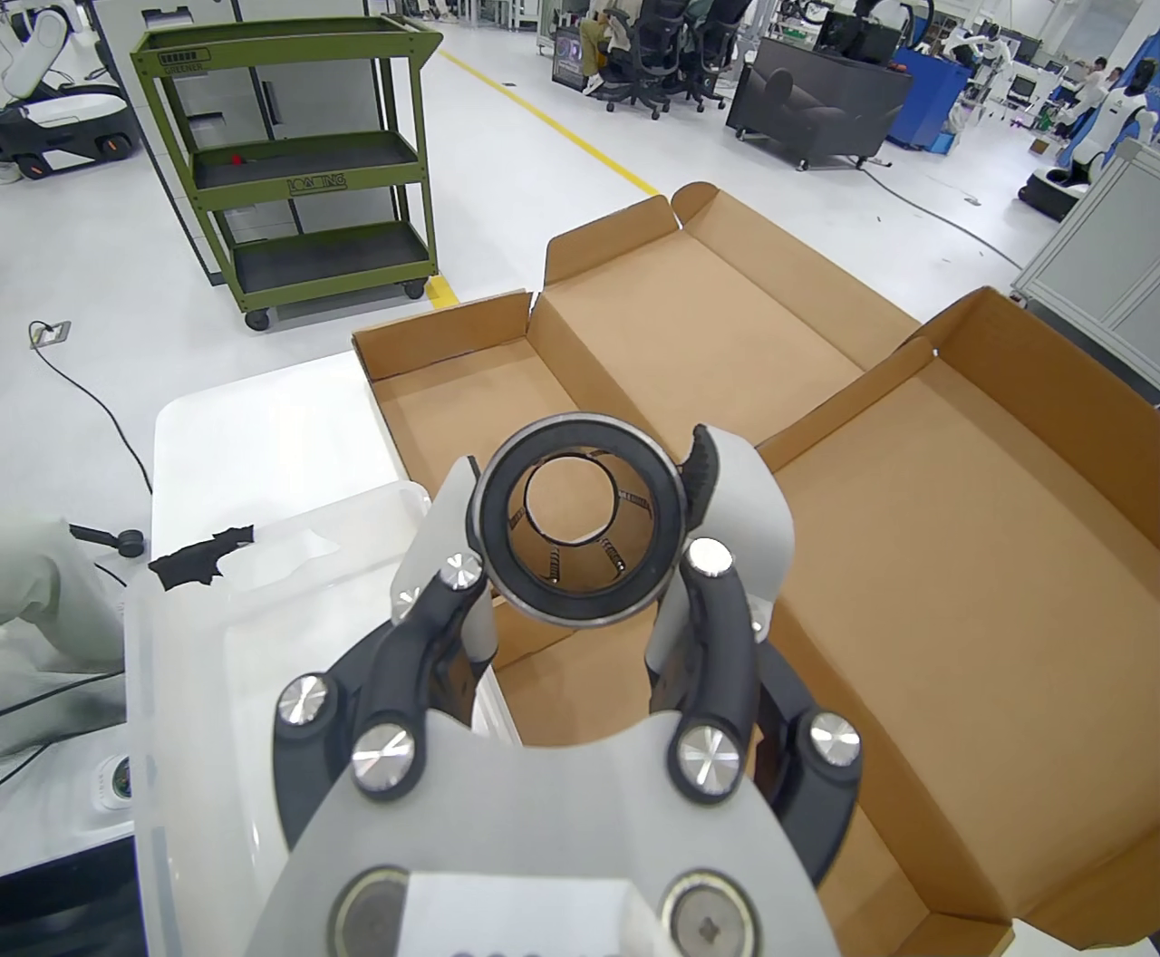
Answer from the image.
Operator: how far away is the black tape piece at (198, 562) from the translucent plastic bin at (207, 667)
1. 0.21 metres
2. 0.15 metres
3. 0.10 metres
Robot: 3. 0.10 metres
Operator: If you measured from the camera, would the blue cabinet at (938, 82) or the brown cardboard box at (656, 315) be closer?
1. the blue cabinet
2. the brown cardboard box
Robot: 2. the brown cardboard box
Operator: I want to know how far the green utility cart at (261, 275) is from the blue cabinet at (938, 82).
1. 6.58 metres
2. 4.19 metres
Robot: 2. 4.19 metres
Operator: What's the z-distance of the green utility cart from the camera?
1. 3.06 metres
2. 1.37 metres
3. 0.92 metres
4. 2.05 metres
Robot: 2. 1.37 metres
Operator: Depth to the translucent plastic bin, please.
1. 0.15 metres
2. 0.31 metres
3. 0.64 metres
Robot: 2. 0.31 metres
